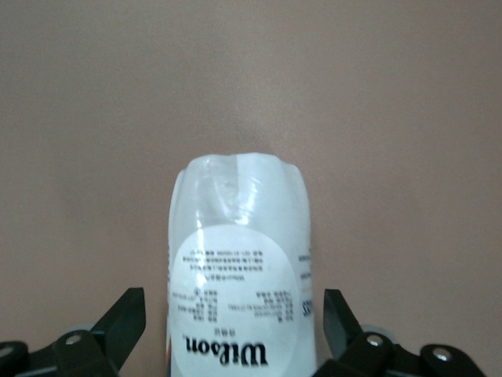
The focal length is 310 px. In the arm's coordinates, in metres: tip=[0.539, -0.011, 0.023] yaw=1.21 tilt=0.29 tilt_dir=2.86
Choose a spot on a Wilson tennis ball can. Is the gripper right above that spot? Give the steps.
Wilson tennis ball can: pixel (239, 268)
Where the gripper would land: (234, 306)
Error right in the image ≈ 0.006 m
Error up in the image ≈ 0.021 m
Image right, in the arm's axes = (cos(yaw), sin(yaw)) = (cos(1.21), sin(1.21)) = (0.353, 0.936)
Image up, in the arm's axes = (-sin(yaw), cos(yaw)) = (-0.936, 0.353)
Move = error right × image right + error up × image up = 0.006 × (0.353, 0.936) + 0.021 × (-0.936, 0.353) = (-0.018, 0.013) m
Goal = tip + move = (0.539, -0.011) + (-0.018, 0.013) = (0.521, 0.002) m
Distance to move = √((-0.018)² + 0.013²) = 0.022 m
Lined up (within 0.02 m)? 0.022 ≥ 0.02, so no
